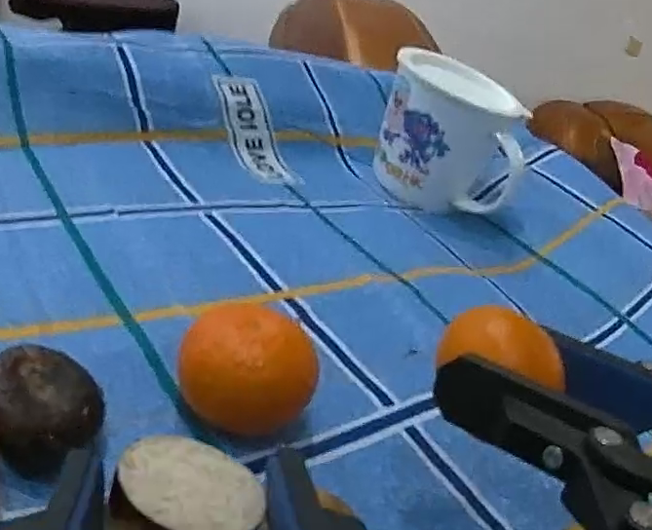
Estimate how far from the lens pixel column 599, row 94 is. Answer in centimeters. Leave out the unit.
266.9
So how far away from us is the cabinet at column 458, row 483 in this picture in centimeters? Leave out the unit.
No cabinet in view.
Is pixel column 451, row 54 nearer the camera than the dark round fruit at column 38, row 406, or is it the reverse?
dark round fruit at column 38, row 406
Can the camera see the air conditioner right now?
No.
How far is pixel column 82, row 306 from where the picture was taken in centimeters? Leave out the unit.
21.8
